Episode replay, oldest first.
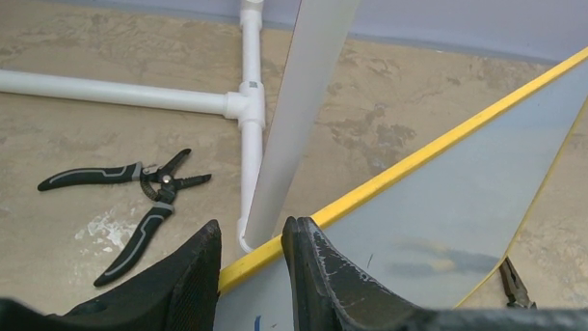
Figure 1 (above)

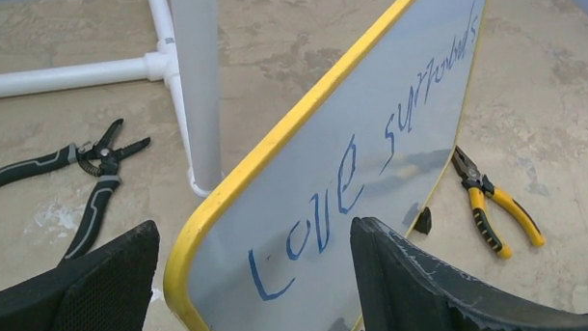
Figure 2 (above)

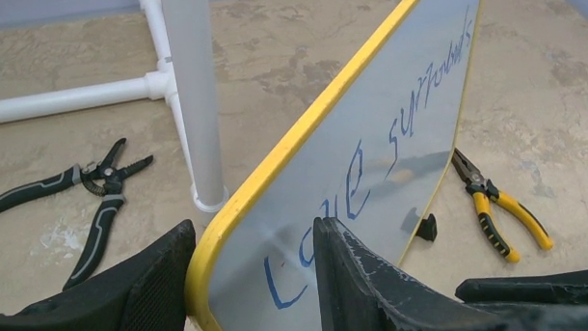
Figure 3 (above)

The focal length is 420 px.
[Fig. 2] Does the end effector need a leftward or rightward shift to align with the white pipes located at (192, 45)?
left
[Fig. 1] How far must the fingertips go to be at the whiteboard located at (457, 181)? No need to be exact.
0.13m
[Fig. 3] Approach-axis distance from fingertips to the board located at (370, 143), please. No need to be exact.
0.07m
